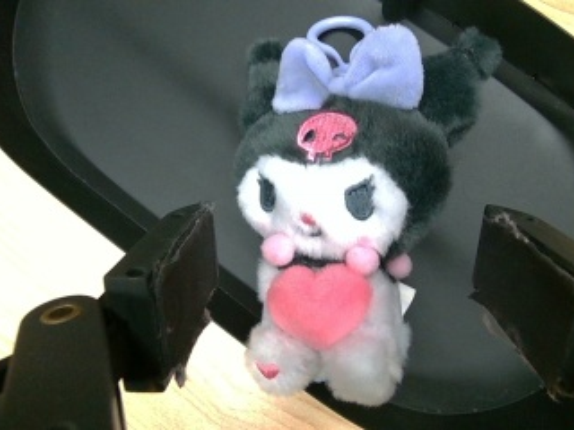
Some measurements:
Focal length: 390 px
Q1. Depth-wise, which is further back, the spot at pixel (323,251) or the spot at pixel (219,111)?
A1. The spot at pixel (219,111).

Q2. Find the distance between the oval black tray at (113,99) and the camera.
A2. 7.1 inches.

Q3. distance from the oval black tray at (113,99) to the spot at pixel (485,194)?
A3. 6.7 inches.

Q4. Which is farther away in this picture, the spot at pixel (485,194) or the spot at pixel (377,232)?
A4. The spot at pixel (485,194).

Q5. Depth to the spot at pixel (219,398), please.
A5. 6.7 inches.

Q6. Estimate how far from the lens the spot at pixel (92,287) is.
A6. 7.0 inches.

Q7. distance from camera to the spot at pixel (214,101)?
A7. 6.8 inches.

